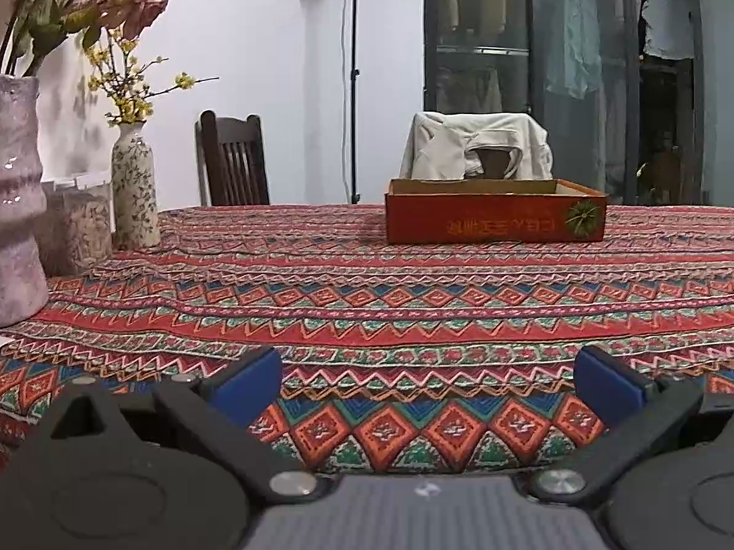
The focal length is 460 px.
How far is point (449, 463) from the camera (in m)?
0.210
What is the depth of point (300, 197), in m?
2.116
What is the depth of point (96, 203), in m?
0.493
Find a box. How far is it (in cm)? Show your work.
Location: (424, 212)
Edge pixels: (385, 211), (605, 210)
Apparent size = sqrt((605 - 385)^2 + (211 - 210)^2) = 220 px
True size ≈ 32.0 cm
Depth = focal length * true size / apparent size = 460 * 32.0 / 220 = 66.9 cm
